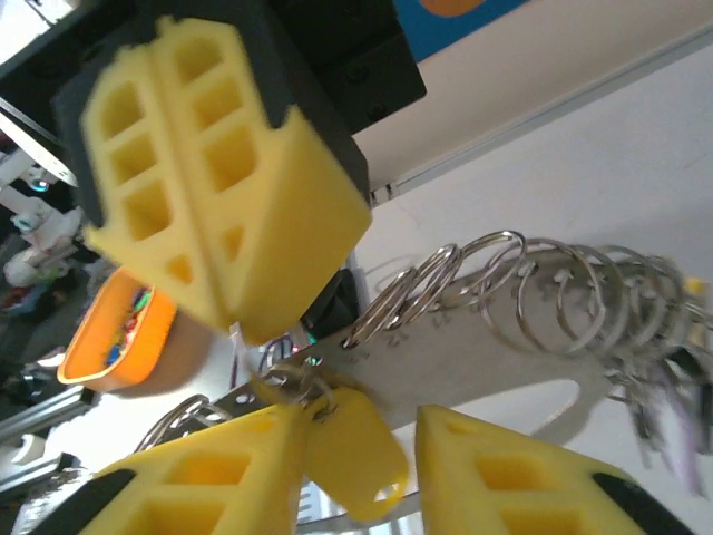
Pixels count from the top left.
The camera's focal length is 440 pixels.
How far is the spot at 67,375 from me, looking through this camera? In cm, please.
69.6
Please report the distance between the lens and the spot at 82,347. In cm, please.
73.8
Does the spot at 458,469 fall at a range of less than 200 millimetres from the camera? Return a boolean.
True
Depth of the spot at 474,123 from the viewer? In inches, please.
28.9
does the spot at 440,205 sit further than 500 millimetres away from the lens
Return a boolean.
True
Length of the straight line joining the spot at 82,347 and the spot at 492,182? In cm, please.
71.4
